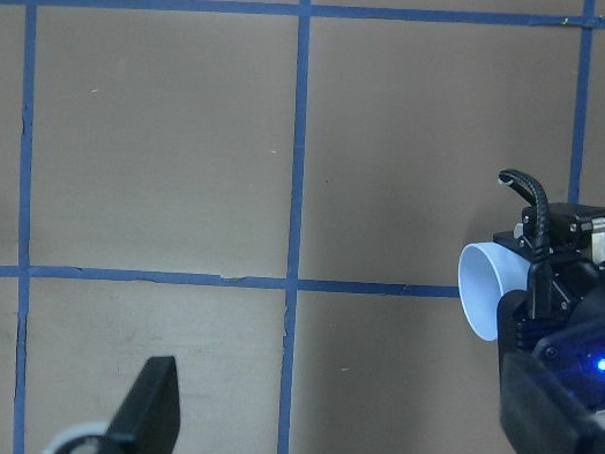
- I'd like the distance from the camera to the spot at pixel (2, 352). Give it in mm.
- Around 479 millimetres
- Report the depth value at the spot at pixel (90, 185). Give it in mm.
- Around 473 millimetres
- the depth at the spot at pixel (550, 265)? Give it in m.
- Around 0.329 metres
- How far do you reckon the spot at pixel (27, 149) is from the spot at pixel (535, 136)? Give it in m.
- Around 0.440 metres
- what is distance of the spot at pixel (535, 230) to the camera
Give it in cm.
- Around 34.8 centimetres
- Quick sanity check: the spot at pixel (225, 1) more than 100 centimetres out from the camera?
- No
